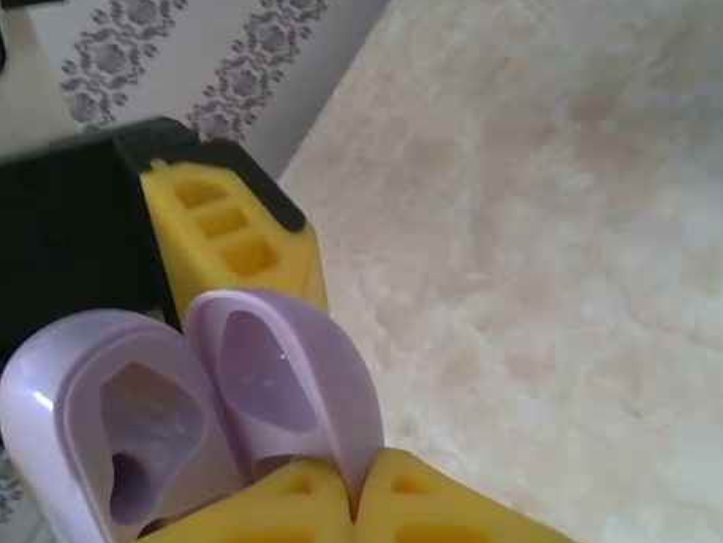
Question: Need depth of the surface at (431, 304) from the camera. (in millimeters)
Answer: 428 millimeters.

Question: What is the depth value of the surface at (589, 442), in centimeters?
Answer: 30.6 centimeters.

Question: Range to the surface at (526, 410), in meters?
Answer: 0.339 meters.

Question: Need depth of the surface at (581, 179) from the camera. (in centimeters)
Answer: 37.8 centimeters.

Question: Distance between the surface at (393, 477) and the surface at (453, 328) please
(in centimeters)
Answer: 32.6 centimeters.

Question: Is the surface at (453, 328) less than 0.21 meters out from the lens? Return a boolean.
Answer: False

